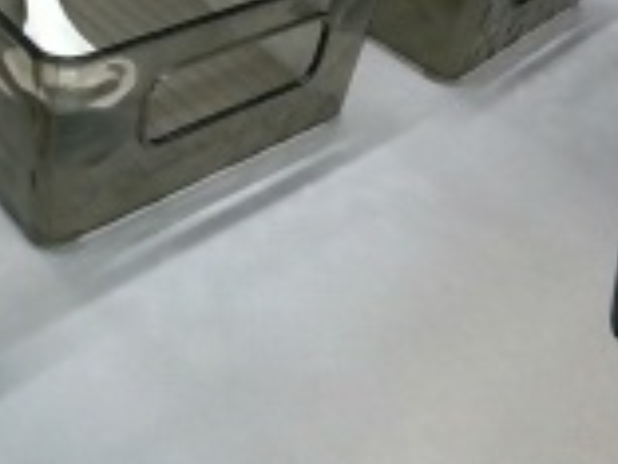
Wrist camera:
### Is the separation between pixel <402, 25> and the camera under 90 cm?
Yes

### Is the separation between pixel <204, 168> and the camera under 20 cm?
No

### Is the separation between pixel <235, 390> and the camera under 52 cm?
Yes

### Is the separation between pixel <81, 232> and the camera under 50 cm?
Yes

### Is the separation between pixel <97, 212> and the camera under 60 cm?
Yes

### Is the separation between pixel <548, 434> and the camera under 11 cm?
No

